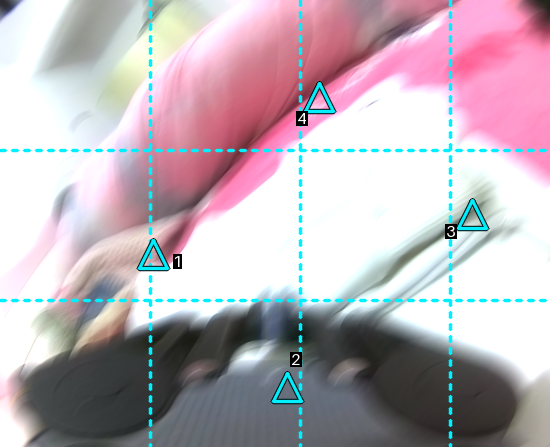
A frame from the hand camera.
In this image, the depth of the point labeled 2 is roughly 5.2 cm.
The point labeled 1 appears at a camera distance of 49.0 cm.
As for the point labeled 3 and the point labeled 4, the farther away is the point labeled 4.
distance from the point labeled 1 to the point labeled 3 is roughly 52.6 cm
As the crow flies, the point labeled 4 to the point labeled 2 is 47.8 cm.
